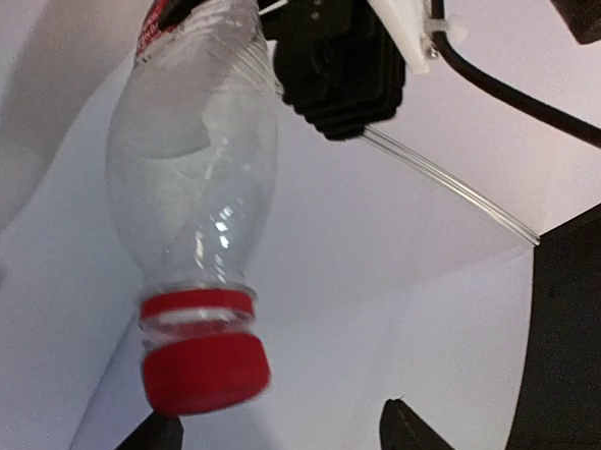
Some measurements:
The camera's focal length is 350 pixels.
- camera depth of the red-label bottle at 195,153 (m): 0.084
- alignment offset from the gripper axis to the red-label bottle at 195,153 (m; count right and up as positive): -0.022, +0.072
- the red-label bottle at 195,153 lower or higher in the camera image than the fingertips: higher
